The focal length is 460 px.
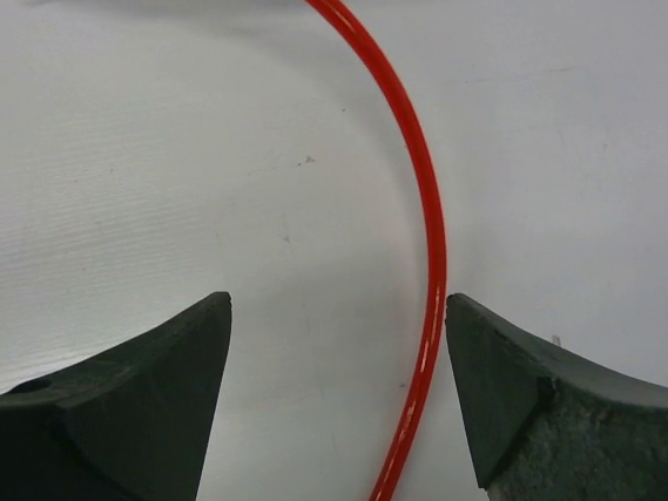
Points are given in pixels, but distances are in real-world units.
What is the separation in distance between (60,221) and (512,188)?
0.33 meters

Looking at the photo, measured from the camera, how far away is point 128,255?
0.30 meters

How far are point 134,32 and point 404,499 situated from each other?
0.37 meters

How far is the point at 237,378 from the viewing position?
0.976ft

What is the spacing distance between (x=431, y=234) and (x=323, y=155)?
0.316 ft

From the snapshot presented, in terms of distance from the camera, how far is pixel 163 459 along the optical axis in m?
0.10

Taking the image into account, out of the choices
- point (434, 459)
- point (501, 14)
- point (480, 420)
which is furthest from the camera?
point (501, 14)

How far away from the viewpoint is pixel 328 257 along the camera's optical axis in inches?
12.71

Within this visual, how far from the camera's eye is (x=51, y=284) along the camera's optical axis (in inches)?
11.29

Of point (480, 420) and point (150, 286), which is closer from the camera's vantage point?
point (480, 420)

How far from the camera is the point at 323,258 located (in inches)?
12.67

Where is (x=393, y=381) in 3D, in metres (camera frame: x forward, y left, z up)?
(0.316, -0.041, -0.091)

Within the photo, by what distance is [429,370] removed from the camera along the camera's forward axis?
1.009ft

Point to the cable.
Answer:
[434, 255]

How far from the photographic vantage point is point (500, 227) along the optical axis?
1.157 ft

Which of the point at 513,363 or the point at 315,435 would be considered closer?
the point at 513,363

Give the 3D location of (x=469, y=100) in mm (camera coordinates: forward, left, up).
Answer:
(367, -109, 121)

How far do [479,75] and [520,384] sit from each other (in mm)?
342
